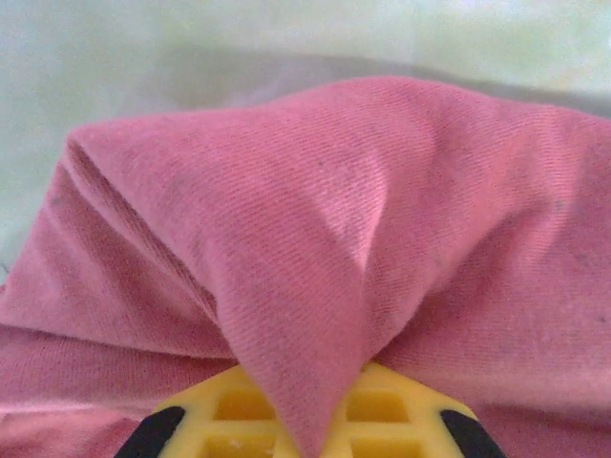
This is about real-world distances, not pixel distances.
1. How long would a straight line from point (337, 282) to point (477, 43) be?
6.4 centimeters.
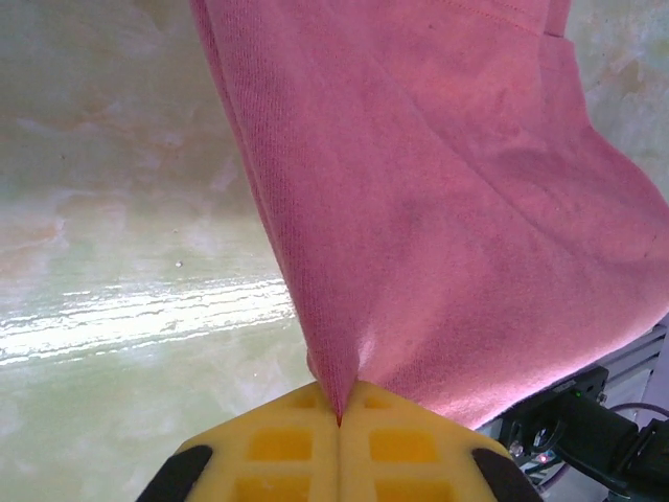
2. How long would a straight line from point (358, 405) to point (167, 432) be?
13.5 centimeters.
